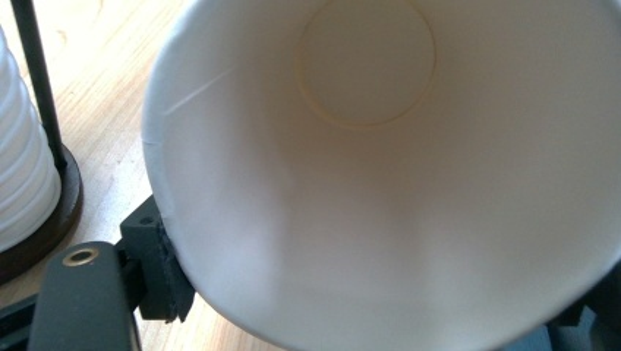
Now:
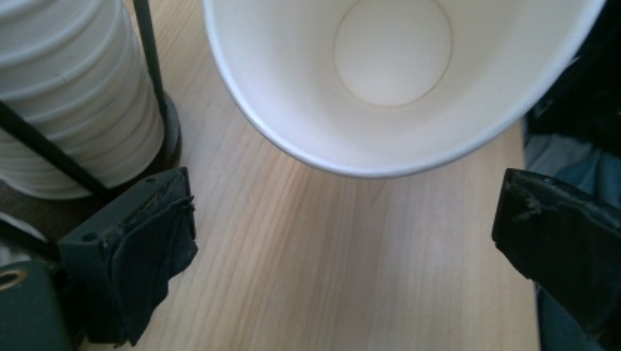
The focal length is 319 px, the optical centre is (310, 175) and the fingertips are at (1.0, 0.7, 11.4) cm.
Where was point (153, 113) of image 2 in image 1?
[44, 166]
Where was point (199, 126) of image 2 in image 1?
[107, 184]
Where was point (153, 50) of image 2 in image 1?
[47, 95]
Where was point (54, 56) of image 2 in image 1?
out of view
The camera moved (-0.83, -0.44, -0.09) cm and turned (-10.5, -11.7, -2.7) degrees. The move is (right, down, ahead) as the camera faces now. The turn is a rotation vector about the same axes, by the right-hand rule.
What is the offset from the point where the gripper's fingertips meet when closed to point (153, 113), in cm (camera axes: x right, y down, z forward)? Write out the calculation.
Match in image 1: (44, 166)
Lens distortion: small
Without the rotation = (44, 166) rotated by (10.5, 11.7, 2.7) degrees = (137, 102)
Parallax in x = 137 - 153 = -16 px
Pixels from centre = 137 - 310 = -173 px
Depth = (focal length * move right - pixels from centre * move ahead) / parallax = (319 * (-0.83) - (-173) * (-0.09)) / (-16) = (-264.77 - 15.57) / (-16) = -280.34 / (-16) = 17.5 cm
Right of the camera ~ -8.8 cm
Down from the camera ~ -3.5 cm
Offset = (right, down, depth) - fingertips = (-8.8, -3.5, 17.5) - (1.0, 0.7, 11.4) = (-9.8, -4.2, 6.1) cm
Between the fingers? no
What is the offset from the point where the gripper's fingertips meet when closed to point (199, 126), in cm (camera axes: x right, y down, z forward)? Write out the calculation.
Match in image 1: (107, 184)
Lens distortion: small, but the parallax is too slight for a reliable depth
Depth by eye ~ 21.8 cm
Right of the camera = (x - centre x) * depth / focal length = (199 - 310) * 21.8 / 319 = -7.6 cm
Down from the camera = (y - centre y) * depth / focal length = (126 - 175) * 21.8 / 319 = -3.3 cm
Offset = (right, down, depth) - fingertips = (-7.6, -3.3, 21.8) - (1.0, 0.7, 11.4) = (-8.6, -4.0, 10.4) cm
Between the fingers? no
